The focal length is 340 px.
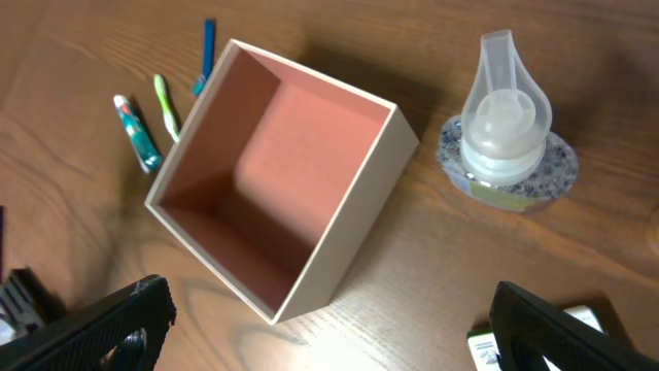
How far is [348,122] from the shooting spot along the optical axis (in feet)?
1.18

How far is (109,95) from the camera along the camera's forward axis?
562mm

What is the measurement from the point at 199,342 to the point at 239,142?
242mm

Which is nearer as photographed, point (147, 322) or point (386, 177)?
point (147, 322)

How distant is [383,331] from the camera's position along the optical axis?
307 millimetres

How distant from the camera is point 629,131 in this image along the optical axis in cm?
25.5

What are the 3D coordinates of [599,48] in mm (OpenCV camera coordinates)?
(226, -111, 273)

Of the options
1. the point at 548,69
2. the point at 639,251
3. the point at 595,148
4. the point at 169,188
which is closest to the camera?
the point at 639,251

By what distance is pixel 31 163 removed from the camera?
634mm

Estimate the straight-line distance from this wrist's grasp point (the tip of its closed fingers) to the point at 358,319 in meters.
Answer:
0.24

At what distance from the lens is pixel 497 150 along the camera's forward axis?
161mm

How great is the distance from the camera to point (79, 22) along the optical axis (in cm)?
65.0

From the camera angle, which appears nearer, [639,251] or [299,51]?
[639,251]

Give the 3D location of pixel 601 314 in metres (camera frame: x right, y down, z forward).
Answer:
(0.203, 0.096, 0.243)

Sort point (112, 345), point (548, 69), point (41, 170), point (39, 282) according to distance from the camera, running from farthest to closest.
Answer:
point (41, 170)
point (39, 282)
point (548, 69)
point (112, 345)

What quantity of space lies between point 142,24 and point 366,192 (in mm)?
523

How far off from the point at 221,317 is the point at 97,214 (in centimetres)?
29.2

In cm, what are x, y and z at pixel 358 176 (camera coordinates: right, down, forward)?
(2.4, -0.5, 24.7)

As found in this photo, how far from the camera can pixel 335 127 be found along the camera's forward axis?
1.196ft

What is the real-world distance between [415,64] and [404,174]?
0.376ft

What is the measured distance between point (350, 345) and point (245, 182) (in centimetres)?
21.6

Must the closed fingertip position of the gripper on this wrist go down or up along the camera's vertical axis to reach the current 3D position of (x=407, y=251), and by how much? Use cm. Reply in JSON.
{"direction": "down", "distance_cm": 2.8}

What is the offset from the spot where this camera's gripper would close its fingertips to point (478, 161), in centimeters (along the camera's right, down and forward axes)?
(8.3, -4.7, 8.7)

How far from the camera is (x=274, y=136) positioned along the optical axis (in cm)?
39.9

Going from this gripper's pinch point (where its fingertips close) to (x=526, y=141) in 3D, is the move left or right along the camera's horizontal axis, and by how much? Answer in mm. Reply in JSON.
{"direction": "right", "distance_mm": 91}

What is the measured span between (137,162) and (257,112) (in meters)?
0.23

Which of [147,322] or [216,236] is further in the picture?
[216,236]
